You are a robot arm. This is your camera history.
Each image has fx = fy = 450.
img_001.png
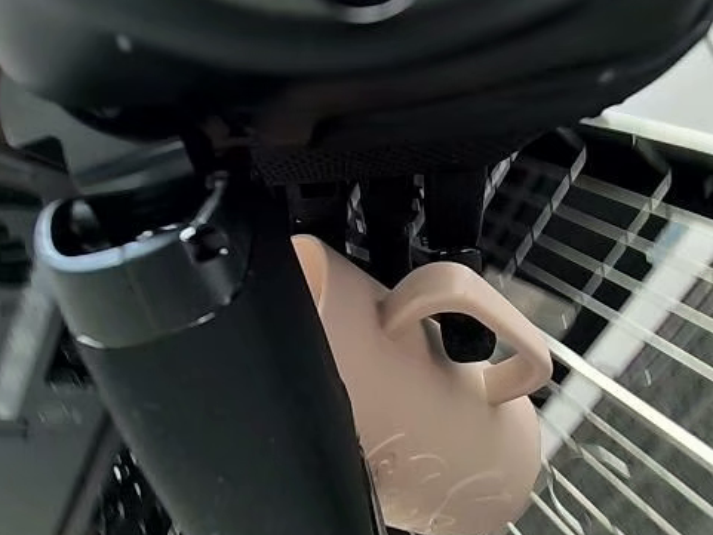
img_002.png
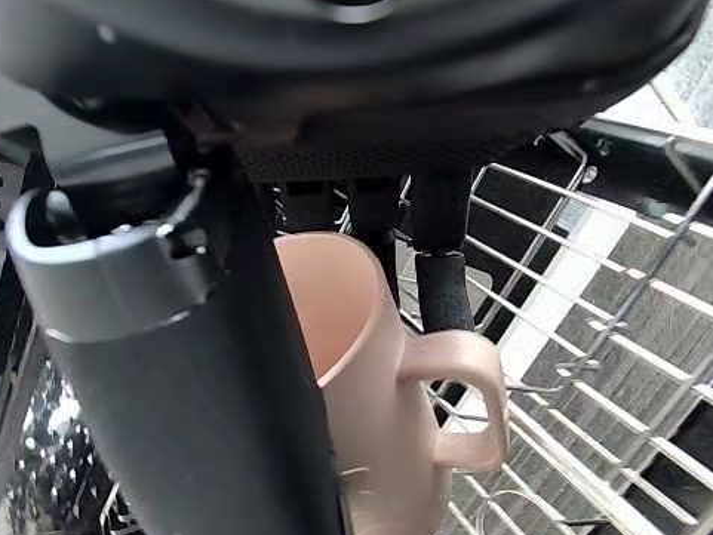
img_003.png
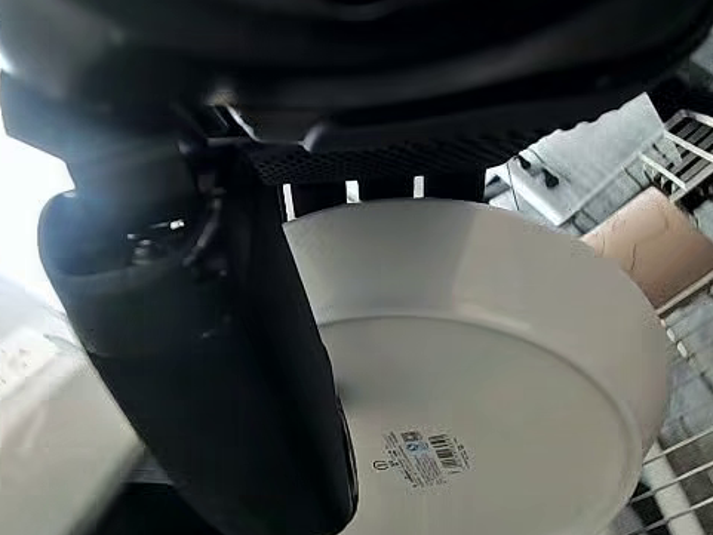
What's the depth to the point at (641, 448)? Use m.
About 0.119 m.
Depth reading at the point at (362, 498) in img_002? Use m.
About 0.117 m.
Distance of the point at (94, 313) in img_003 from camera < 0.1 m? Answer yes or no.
Yes.
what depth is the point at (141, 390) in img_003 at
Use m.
About 0.059 m.
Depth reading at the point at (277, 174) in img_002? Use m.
About 0.082 m.
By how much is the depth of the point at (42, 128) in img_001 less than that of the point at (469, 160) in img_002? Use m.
0.022 m.
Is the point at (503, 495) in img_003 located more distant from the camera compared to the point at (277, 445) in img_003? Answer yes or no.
Yes.
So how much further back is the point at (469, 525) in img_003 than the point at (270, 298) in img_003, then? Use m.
About 0.093 m.
